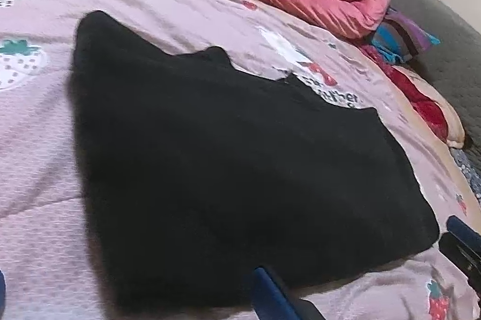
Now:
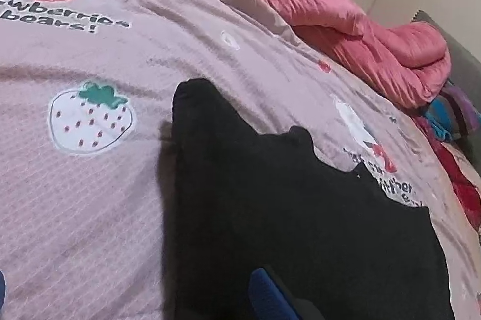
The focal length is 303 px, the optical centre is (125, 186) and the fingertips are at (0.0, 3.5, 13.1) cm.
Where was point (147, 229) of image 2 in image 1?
[57, 131]
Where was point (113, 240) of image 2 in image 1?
[27, 143]
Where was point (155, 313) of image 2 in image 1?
[73, 199]
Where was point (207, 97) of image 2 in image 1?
[101, 23]
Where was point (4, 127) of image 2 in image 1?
out of view
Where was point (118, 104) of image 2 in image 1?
[31, 51]
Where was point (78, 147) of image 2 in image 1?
out of view
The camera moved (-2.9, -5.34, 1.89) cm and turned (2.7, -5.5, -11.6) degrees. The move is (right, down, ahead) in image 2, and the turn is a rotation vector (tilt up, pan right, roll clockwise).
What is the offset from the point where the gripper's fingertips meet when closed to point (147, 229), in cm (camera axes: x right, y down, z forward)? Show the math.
In image 1: (57, 131)
Lens distortion: small
With the camera's turn undone = (57, 131) rotated by (-2.7, 5.5, 11.6) degrees = (98, 137)
Shift in y = 137 − 229 = -92 px
Pixels from centre = 137 − 186 = -49 px
Depth = (focal length × move down − pixels from centre × move ahead) ÷ shift = (303 × (-5.34) − (-49) × 1.89) ÷ (-92) = (-1618.02 − (-92.61)) ÷ (-92) = -1525.41 ÷ (-92) = 16.6 cm
Right of the camera = (x − centre x) × depth ÷ focal length = (147 − 125) × 16.6 ÷ 303 = 1.2 cm
Down from the camera = (y − centre y) × depth ÷ focal length = (229 − 186) × 16.6 ÷ 303 = 2.4 cm
From the fingertips = (right, down, depth) − fingertips = (1.2, 2.4, 16.6) − (0.0, 3.5, 13.1) = (1.2, -1.1, 3.5) cm
Would the fingertips close on that exact spot? no
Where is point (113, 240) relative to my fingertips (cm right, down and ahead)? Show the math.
In image 1: (27, 143)
Lens distortion: small
With the camera's turn undone = (27, 143) rotated by (-2.7, 5.5, 11.6) degrees = (67, 143)
Shift in y = 143 − 240 = -97 px
Pixels from centre = 143 − 186 = -43 px
Depth = (focal length × move down − pixels from centre × move ahead) ÷ shift = (303 × (-5.34) − (-43) × 1.89) ÷ (-97) = (-1618.02 − (-81.27)) ÷ (-97) = -1536.75 ÷ (-97) = 15.8 cm
Right of the camera = (x − centre x) × depth ÷ focal length = (113 − 125) × 15.8 ÷ 303 = -0.6 cm
Down from the camera = (y − centre y) × depth ÷ focal length = (240 − 186) × 15.8 ÷ 303 = 2.8 cm
From the fingertips = (right, down, depth) − fingertips = (-0.6, 2.8, 15.8) − (0.0, 3.5, 13.1) = (-0.6, -0.7, 2.7) cm
Would the fingertips close on that exact spot? no
